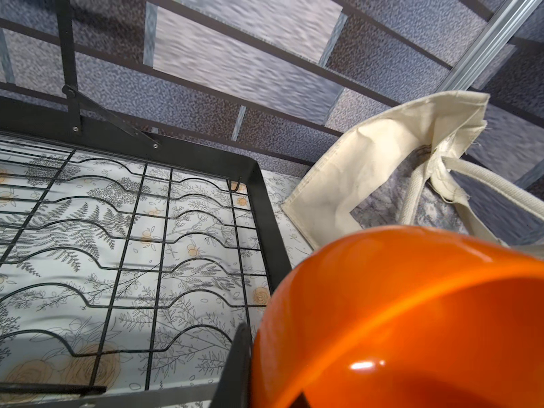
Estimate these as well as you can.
Can you tell how far the spot at x=443, y=73 is from the camera? No need to be exact.
=> ~50 centimetres
The spot at x=267, y=44 and the spot at x=453, y=18: distance? No need to be exact.
=> ~34 centimetres
How far back from the lens is the spot at x=218, y=177? No need to be exact.
=> ~40 centimetres
Estimate depth: the spot at x=453, y=18. No need to be exact.
=> ~43 centimetres
What's the z-distance of the spot at x=267, y=44 from the camera? No need to be exact.
=> ~38 centimetres
Identify whichever of the spot at x=67, y=332 and the spot at x=242, y=269 lies farther from the camera.
=> the spot at x=242, y=269
is the spot at x=261, y=275 closer than 60 centimetres to the camera
=> yes
